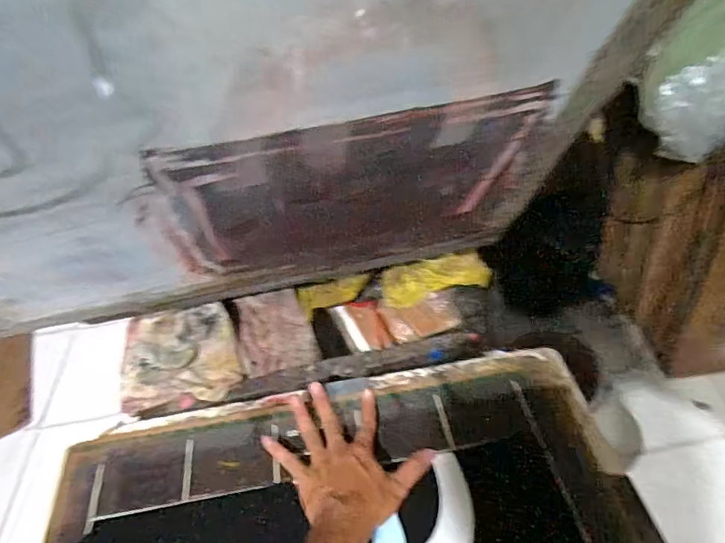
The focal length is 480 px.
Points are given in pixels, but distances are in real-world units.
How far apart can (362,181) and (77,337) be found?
5.608ft

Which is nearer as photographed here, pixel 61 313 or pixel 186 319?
pixel 61 313

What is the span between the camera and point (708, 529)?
112.5 cm

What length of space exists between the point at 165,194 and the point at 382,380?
15.86 inches

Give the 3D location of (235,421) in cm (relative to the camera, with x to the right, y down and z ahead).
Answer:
(-15.9, 18.7, 60.3)

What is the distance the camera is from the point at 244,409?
0.63 meters

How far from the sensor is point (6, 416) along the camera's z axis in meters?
2.08

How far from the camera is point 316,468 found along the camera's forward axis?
0.52m

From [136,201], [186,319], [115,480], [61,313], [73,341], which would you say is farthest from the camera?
[73,341]

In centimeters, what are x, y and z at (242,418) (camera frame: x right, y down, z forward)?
(-15.1, 18.5, 60.9)

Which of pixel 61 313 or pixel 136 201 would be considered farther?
pixel 61 313

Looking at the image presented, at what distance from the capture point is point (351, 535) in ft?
1.40

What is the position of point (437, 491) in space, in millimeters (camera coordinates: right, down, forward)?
(82, 239, 526)

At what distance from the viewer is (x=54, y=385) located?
5.449ft

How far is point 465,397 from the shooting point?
597 mm

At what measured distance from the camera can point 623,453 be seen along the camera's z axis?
4.170 feet

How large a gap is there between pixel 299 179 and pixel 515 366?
425mm

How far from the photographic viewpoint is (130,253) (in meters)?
0.42

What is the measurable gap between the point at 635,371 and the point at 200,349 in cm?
118.3

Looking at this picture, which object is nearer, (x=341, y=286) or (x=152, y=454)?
(x=152, y=454)

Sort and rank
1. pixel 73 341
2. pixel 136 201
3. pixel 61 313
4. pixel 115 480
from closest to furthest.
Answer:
pixel 136 201 → pixel 61 313 → pixel 115 480 → pixel 73 341

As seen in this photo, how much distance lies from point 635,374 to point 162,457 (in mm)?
1238

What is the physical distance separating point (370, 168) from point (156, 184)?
145mm
